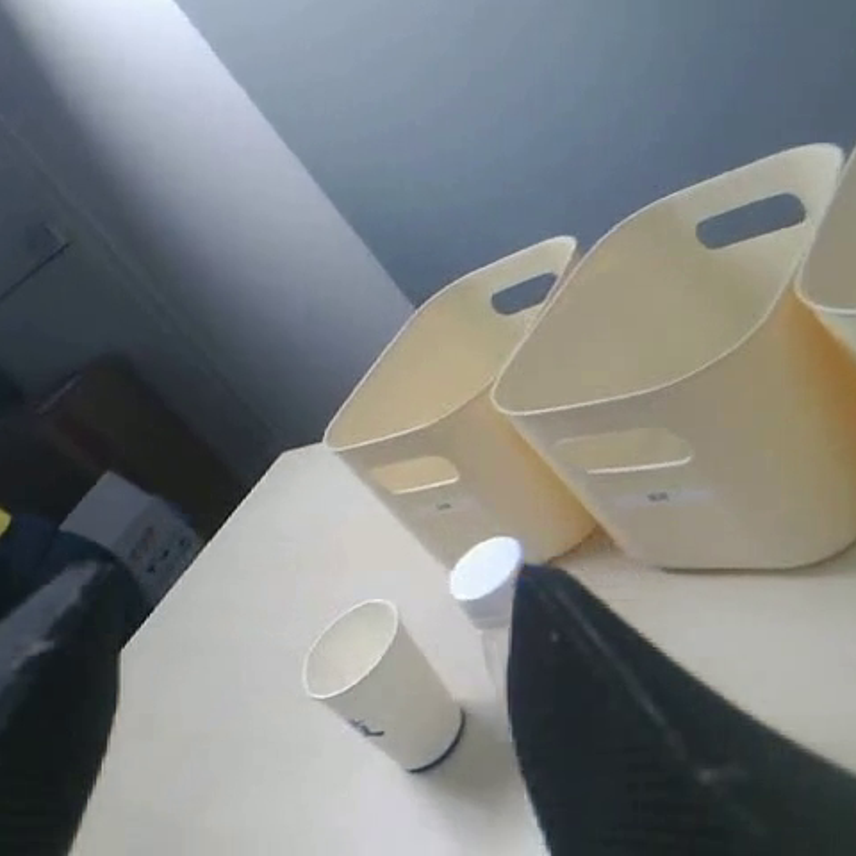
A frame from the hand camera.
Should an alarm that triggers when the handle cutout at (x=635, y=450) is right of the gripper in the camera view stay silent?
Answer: No
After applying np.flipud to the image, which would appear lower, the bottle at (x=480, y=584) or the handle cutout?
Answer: The handle cutout
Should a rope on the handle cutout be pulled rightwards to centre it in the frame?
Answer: No
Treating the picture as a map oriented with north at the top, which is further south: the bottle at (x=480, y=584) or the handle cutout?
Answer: The bottle
